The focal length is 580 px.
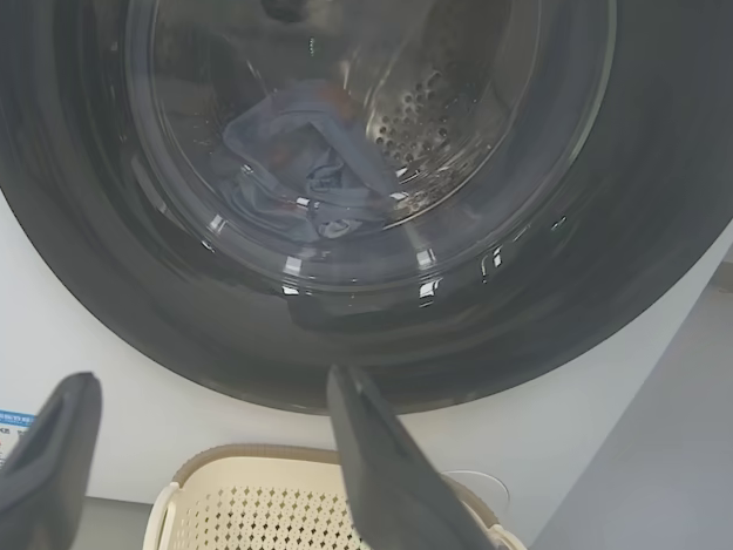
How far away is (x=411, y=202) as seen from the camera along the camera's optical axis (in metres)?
0.519

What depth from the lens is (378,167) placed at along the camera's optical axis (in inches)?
19.72

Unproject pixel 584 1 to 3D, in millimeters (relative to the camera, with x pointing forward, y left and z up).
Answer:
(392, -130, 165)

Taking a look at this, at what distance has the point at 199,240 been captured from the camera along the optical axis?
1.396 ft

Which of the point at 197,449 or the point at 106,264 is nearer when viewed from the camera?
the point at 106,264

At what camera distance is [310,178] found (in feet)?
1.665

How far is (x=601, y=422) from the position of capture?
569 millimetres

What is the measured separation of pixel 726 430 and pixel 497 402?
664 mm

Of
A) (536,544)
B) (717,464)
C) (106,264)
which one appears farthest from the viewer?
(717,464)

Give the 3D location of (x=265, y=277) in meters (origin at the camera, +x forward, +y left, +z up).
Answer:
(0.447, 0.077, -0.002)

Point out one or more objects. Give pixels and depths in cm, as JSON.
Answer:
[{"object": "clothes", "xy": [306, 161], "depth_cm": 50.1}]

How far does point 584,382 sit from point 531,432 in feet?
0.222

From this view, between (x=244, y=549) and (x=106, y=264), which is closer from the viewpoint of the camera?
(x=106, y=264)

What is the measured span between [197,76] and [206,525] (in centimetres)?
41.5

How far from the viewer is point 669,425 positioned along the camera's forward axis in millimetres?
995

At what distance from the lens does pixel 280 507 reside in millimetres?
559

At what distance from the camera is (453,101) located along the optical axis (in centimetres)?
46.0

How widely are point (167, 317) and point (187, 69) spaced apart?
183 millimetres
